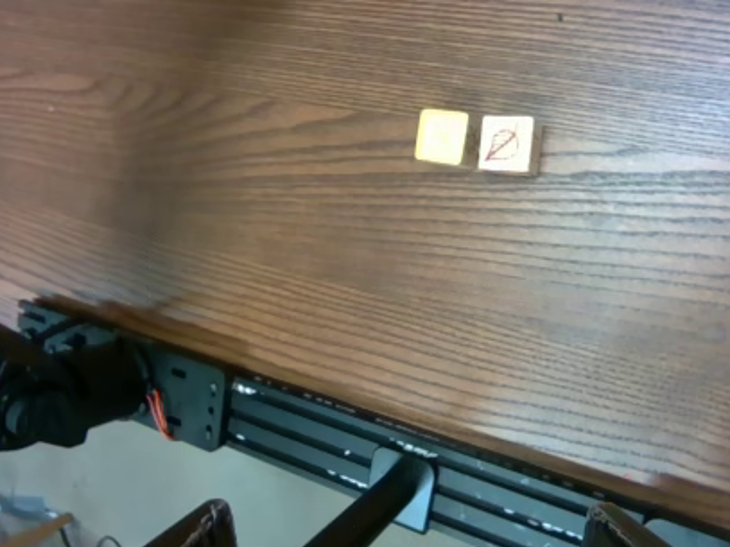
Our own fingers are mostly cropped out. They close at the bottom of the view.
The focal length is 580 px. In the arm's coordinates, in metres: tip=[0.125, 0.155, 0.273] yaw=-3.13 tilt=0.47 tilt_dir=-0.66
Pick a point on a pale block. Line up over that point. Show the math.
Pale block: pixel (508, 146)
Spot straight below the gripper: (580, 315)
Offset right in the picture ≈ -0.040 m
Offset up in the picture ≈ 0.099 m
Picture right, in the arm's axes = (cos(yaw), sin(yaw)) = (cos(-3.13), sin(-3.13)) = (-1.000, -0.012)
Picture up, in the arm's axes = (-sin(yaw), cos(yaw)) = (0.012, -1.000)
Move = offset right × picture right + offset up × picture up = -0.040 × (-1.000, -0.012) + 0.099 × (0.012, -1.000) = (0.041, -0.099) m
Target = tip + move = (0.125, 0.155) + (0.041, -0.099) = (0.166, 0.056) m
Distance to move = √(0.041² + (-0.099)²) = 0.107 m
Lined up before moving (within 0.02 m)? 0.107 ≥ 0.02, so no
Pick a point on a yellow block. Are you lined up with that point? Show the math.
Yellow block: pixel (443, 124)
Spot straight below the gripper: (580, 315)
Offset right in the picture ≈ -0.080 m
Offset up in the picture ≈ 0.114 m
Picture right, in the arm's axes = (cos(yaw), sin(yaw)) = (cos(-3.13), sin(-3.13)) = (-1.000, -0.012)
Picture up, in the arm's axes = (-sin(yaw), cos(yaw)) = (0.012, -1.000)
Move = offset right × picture right + offset up × picture up = -0.080 × (-1.000, -0.012) + 0.114 × (0.012, -1.000) = (0.081, -0.113) m
Target = tip + move = (0.125, 0.155) + (0.081, -0.113) = (0.206, 0.042) m
Distance to move = √(0.081² + (-0.113)²) = 0.139 m
Lined up (within 0.02 m)? 0.139 ≥ 0.02, so no
